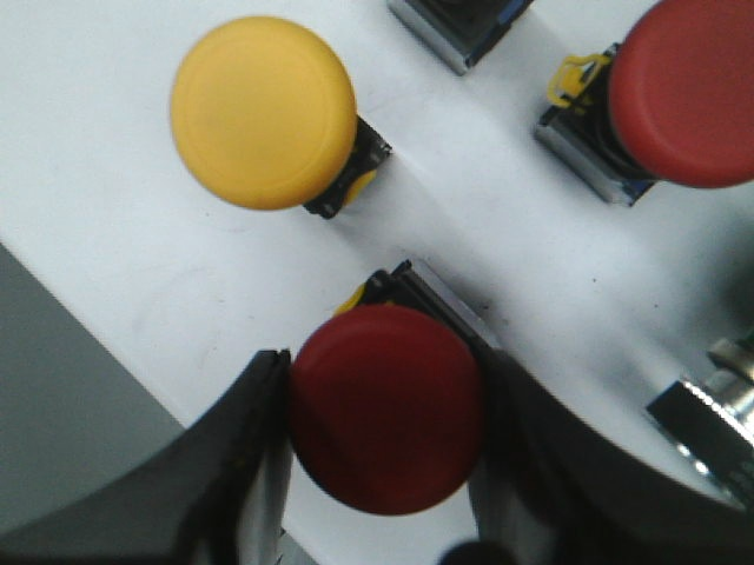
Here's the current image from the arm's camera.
Operator: Any idea how wide the red button at (385, 417) is? Reply in plain English.
Robot: Edge to edge, the red button at (385, 417) spans 3.6 cm.
